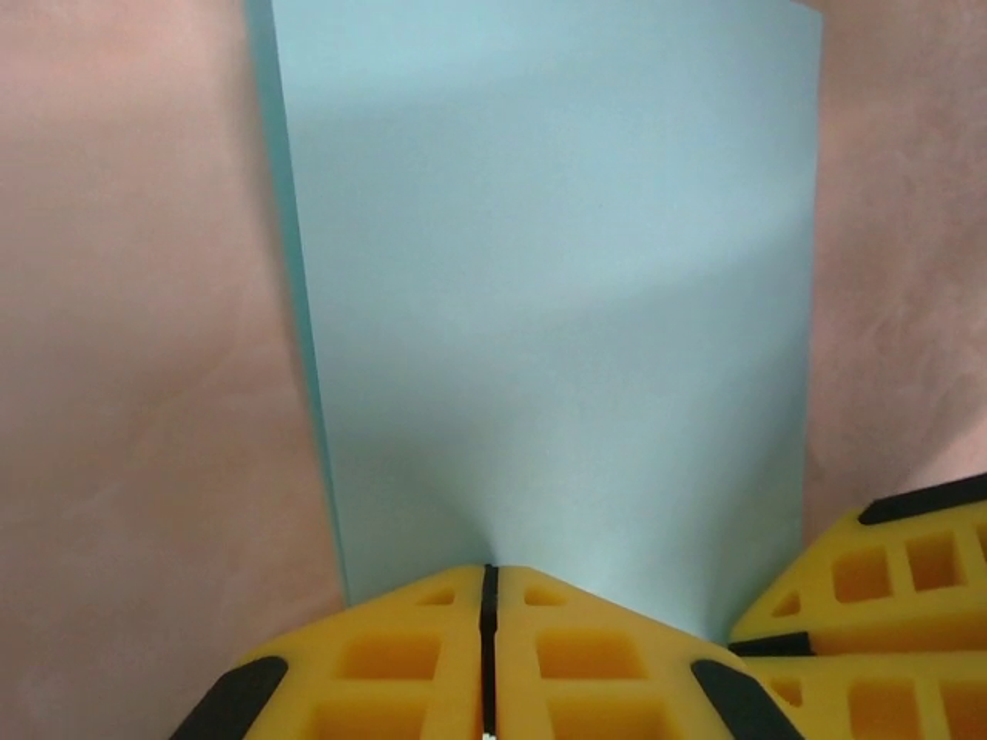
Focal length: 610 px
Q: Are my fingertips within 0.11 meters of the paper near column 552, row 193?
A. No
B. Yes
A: B
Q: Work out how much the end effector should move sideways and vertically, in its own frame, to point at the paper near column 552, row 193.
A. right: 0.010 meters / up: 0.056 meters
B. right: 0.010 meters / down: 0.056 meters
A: A
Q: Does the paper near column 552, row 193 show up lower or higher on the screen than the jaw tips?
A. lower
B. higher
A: B
